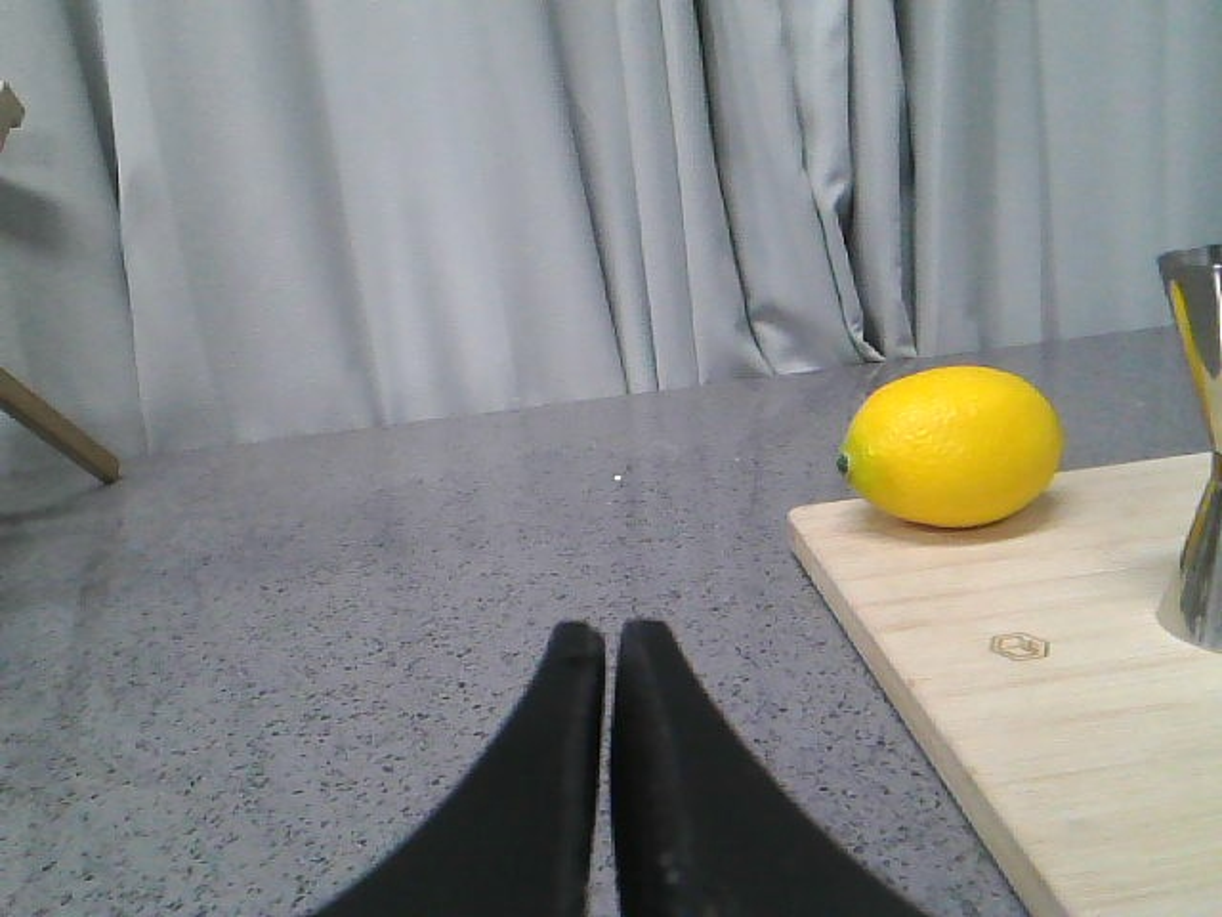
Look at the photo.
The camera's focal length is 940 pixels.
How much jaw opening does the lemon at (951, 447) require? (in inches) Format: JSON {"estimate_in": 3.1}
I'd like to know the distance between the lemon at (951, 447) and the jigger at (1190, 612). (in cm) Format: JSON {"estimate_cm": 9.4}
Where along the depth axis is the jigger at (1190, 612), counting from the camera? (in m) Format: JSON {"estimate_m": 0.286}
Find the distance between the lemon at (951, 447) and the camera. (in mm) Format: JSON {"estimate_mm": 352}
